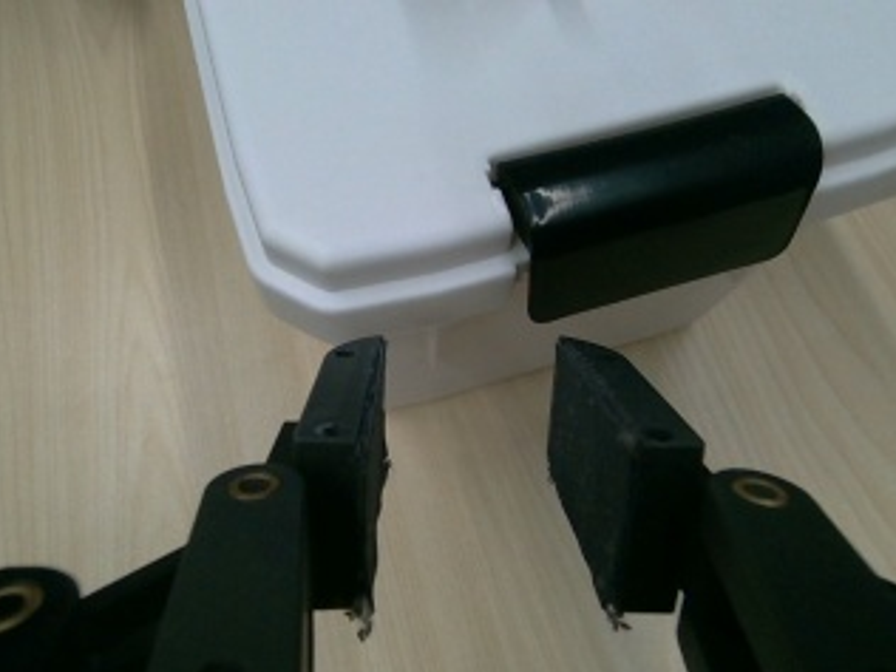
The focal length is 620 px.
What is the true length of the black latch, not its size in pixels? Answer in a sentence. Along its longest axis, the black latch measures 6.8 centimeters.
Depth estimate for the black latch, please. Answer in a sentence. Looking through the camera, the black latch is about 13.1 centimeters away.
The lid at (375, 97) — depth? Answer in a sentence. From the viewpoint of this photo, the lid at (375, 97) is 14.0 centimeters away.
